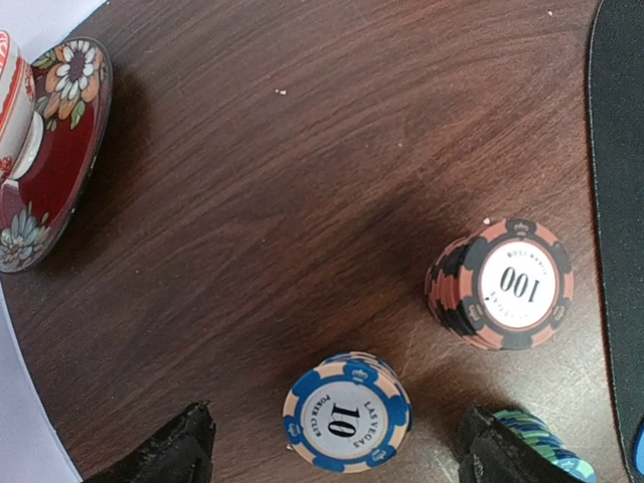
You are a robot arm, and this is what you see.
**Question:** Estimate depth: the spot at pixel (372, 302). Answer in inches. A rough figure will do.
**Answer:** 5in

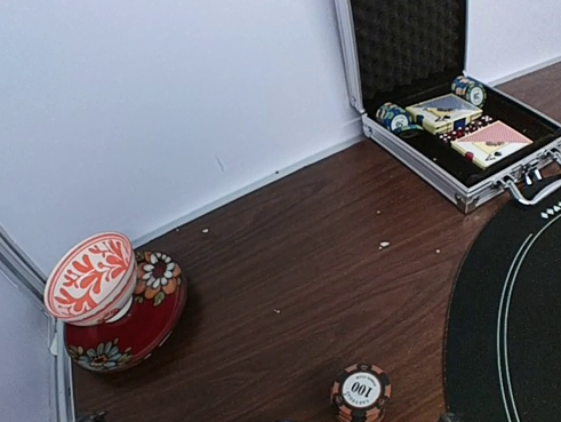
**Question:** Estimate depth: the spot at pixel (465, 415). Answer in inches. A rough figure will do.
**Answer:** 9in

